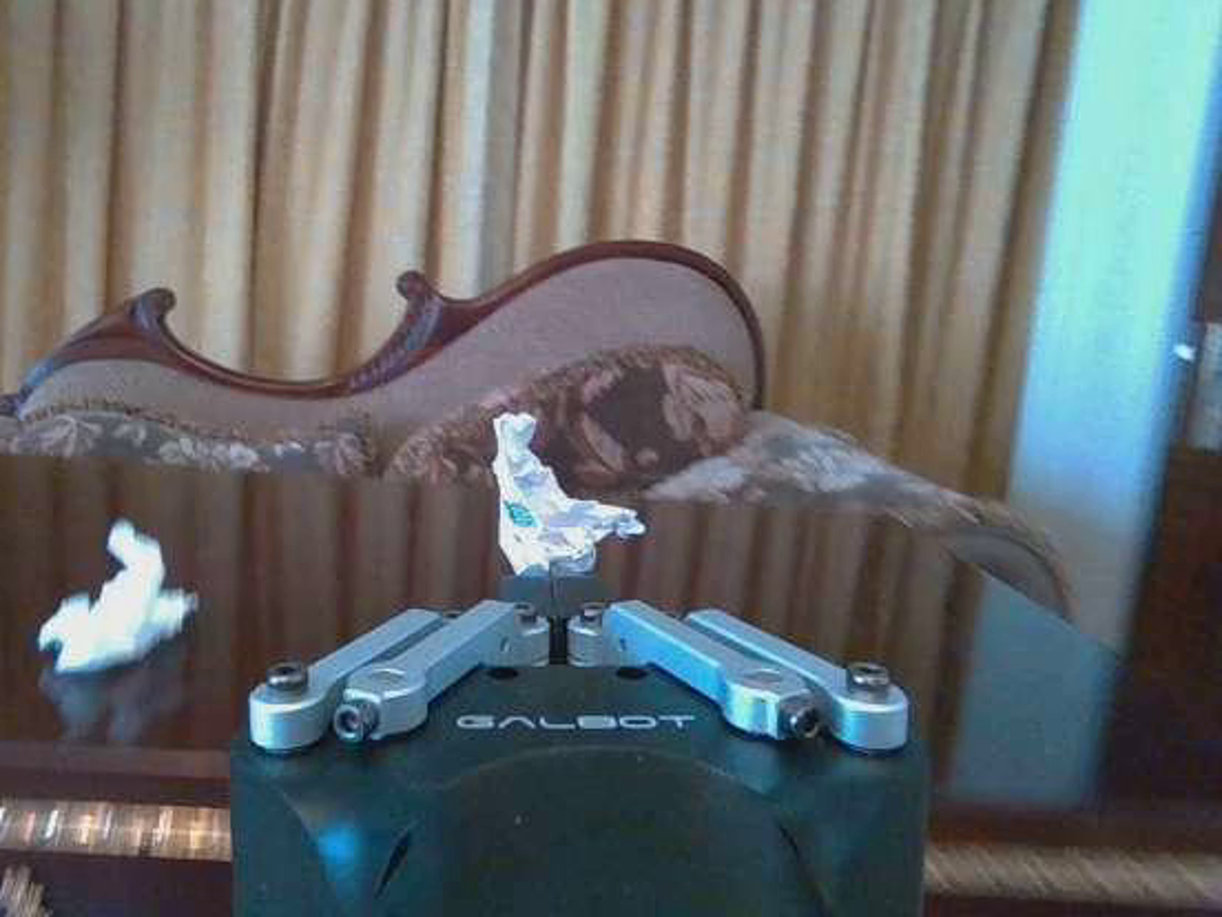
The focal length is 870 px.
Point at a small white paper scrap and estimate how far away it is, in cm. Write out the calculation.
Pixel: (131, 616)
Edges: (82, 670), (160, 557)
Size in the image = √((160 − 82)² + (670 − 557)²) = 137 px
Actual size ≈ 6.3 cm
Distance = focal length × actual size / size in the image = 870 × 6.3 / 137 = 40.0 cm
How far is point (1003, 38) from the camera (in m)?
2.47
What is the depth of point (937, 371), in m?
2.62
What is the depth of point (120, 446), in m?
1.64
